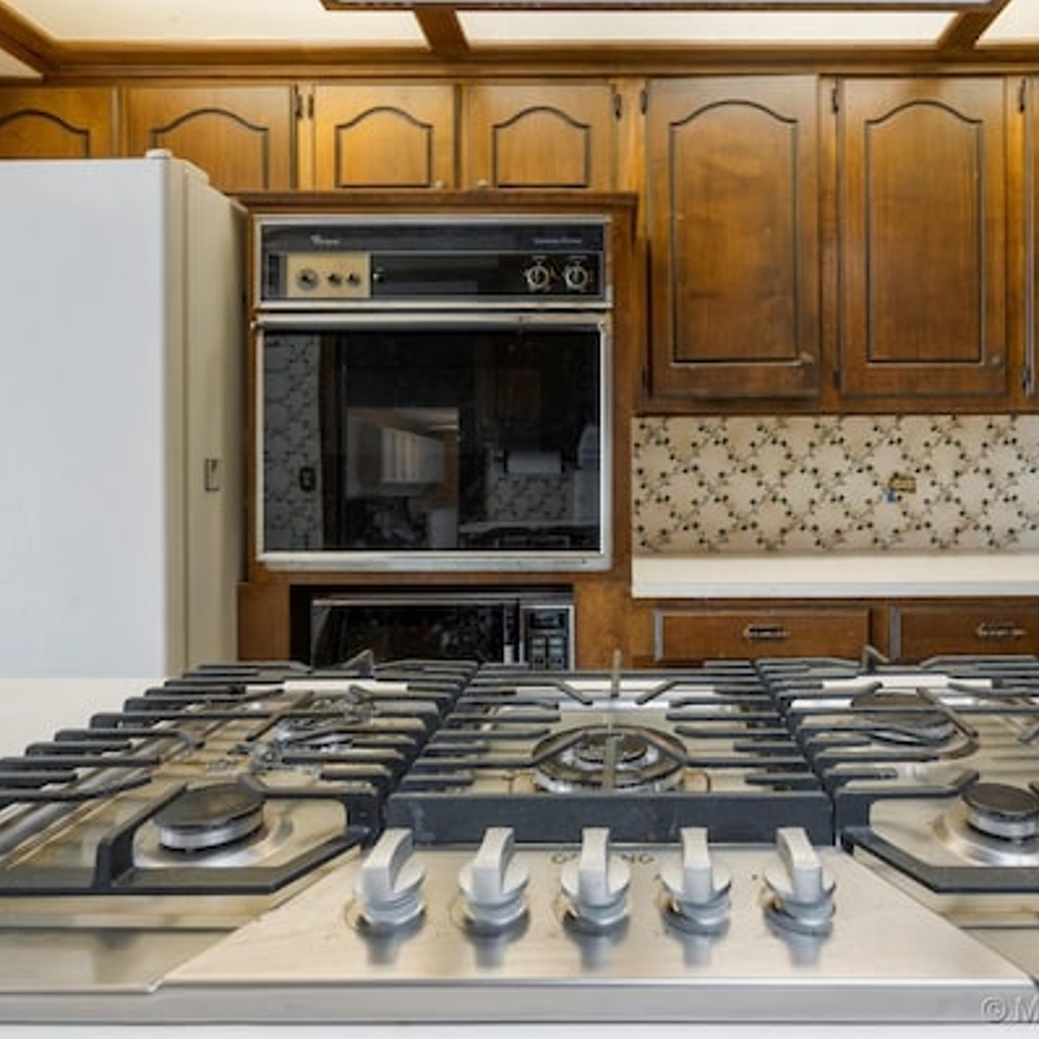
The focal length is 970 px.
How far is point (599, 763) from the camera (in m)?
0.694
